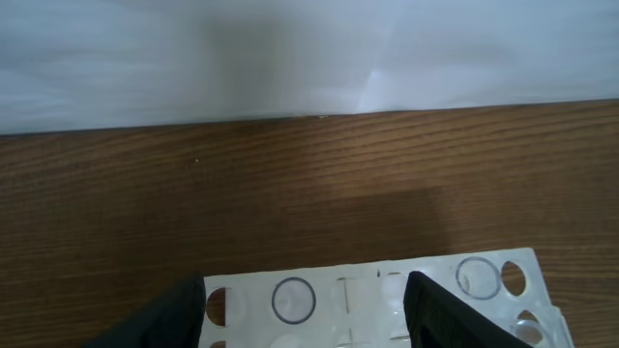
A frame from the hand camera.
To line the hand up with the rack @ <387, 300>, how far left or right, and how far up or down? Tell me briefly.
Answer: Go 4.0 cm right and 5.3 cm down.
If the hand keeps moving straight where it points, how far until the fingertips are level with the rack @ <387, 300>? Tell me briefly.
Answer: 4.6 cm forward.
